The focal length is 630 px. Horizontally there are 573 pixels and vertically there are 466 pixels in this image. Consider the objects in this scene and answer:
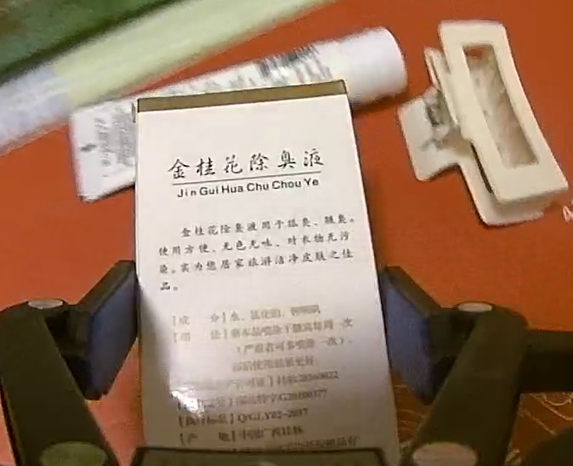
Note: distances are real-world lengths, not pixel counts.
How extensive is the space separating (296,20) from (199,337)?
0.621ft

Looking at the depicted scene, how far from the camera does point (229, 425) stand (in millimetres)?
139

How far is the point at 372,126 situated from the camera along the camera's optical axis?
0.263 metres

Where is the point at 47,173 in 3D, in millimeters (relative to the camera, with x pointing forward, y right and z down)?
(250, -99, -23)

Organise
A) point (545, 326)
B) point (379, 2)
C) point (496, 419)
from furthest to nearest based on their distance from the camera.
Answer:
point (379, 2), point (545, 326), point (496, 419)

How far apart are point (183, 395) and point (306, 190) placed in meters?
0.059

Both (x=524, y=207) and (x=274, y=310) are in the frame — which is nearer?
(x=274, y=310)

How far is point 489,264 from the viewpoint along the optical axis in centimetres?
23.9

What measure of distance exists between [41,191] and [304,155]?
135 mm

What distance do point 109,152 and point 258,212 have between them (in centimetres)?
12.0

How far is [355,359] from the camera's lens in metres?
0.145

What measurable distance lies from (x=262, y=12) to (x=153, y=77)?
0.062 m

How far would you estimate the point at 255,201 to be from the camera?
0.157 meters

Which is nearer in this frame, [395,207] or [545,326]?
[545,326]

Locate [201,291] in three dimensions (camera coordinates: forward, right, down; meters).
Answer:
(0.149, -0.020, 0.014)

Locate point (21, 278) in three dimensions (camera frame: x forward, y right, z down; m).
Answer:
(0.231, -0.101, 0.020)

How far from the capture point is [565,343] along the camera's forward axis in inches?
3.86

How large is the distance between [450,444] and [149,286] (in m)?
0.096

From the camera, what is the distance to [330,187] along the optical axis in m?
0.159

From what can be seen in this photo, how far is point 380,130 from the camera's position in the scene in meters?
0.262

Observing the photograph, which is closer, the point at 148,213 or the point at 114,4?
the point at 148,213

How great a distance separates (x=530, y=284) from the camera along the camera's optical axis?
23.5 centimetres

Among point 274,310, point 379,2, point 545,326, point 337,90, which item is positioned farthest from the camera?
point 379,2
